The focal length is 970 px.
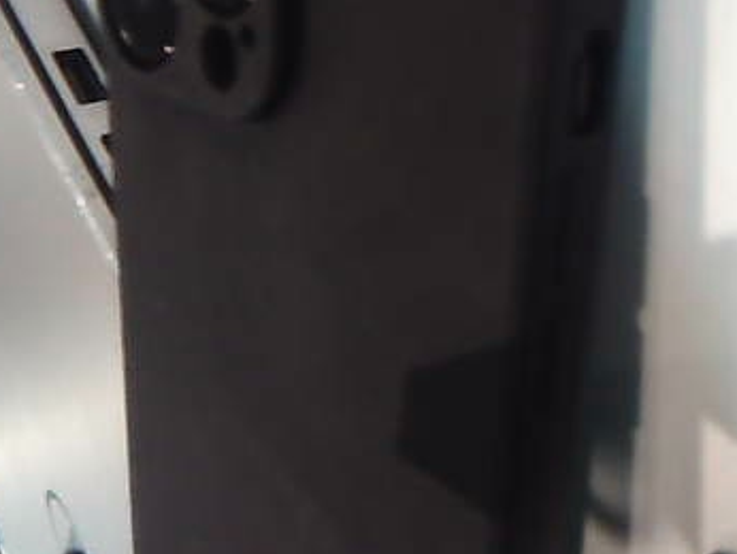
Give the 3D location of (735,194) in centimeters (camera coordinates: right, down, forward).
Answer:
(3.2, -0.7, 8.1)

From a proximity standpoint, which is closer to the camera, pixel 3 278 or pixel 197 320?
pixel 197 320

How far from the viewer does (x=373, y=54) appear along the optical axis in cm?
9.5

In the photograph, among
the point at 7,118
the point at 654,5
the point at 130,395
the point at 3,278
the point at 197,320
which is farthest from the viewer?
the point at 3,278

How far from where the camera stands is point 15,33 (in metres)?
0.20

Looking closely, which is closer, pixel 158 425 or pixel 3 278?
pixel 158 425

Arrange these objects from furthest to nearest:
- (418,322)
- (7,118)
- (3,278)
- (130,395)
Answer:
(3,278) → (7,118) → (130,395) → (418,322)

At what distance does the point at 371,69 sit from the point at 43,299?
0.15 meters

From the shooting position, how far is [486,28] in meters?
0.08

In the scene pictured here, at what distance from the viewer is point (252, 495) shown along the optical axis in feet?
0.45

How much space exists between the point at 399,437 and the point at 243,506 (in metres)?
0.04

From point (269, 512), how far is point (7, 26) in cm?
11.7

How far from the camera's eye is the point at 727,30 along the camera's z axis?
2.98 inches

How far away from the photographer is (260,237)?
11.9 centimetres

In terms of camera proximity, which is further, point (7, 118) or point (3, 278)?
point (3, 278)

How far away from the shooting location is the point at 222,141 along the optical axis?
120mm

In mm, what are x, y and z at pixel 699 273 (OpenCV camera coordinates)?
(31, 0, 88)

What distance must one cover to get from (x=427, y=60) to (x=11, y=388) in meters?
0.25

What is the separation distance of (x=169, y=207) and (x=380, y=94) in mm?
48

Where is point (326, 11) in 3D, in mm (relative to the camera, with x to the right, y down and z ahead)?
(-4, -27, 98)

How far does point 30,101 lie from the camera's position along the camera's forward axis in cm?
19.1

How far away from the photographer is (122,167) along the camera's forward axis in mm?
142

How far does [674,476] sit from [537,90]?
45 mm
